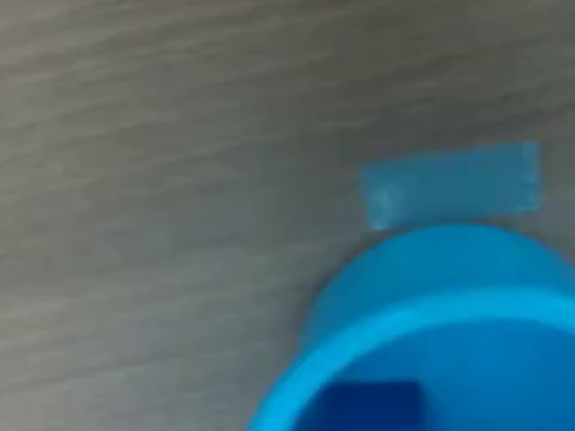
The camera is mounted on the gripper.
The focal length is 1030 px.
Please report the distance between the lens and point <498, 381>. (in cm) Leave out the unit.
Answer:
26.7
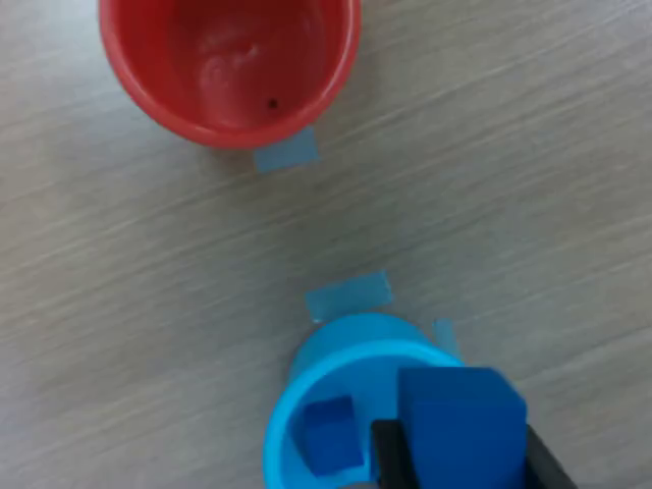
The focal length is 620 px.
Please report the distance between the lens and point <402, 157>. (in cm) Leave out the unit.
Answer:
31.4
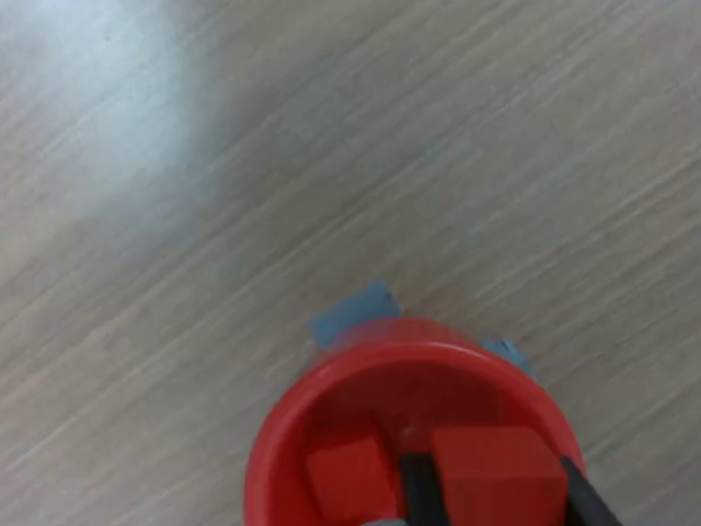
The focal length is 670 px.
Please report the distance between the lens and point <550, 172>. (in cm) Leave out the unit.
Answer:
25.0
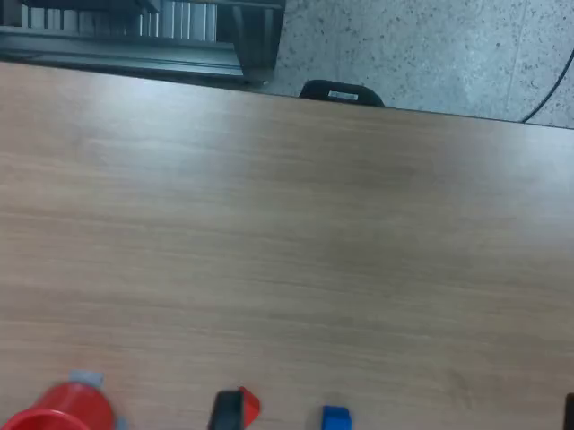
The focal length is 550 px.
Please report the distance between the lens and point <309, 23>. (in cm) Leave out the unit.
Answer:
119.3
